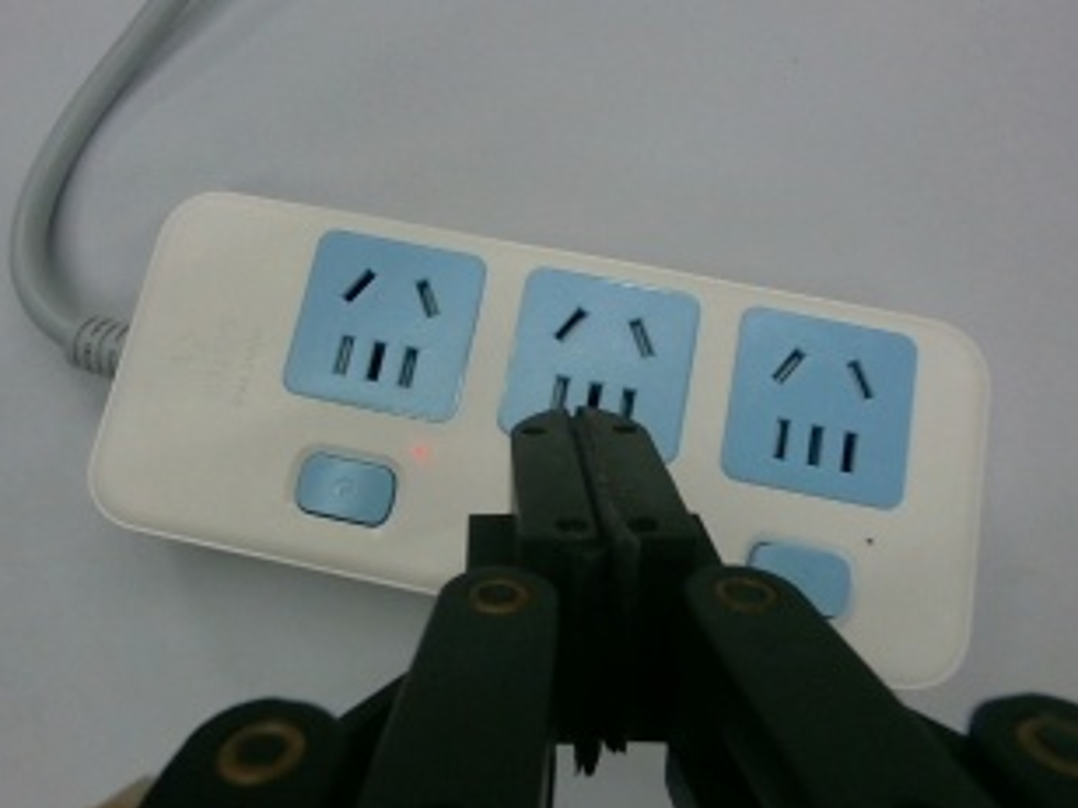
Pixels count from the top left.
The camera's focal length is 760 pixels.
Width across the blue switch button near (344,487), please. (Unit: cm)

approx. 1.2 cm

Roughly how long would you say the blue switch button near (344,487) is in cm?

approx. 1.9 cm

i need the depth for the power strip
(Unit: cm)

approx. 14.8 cm

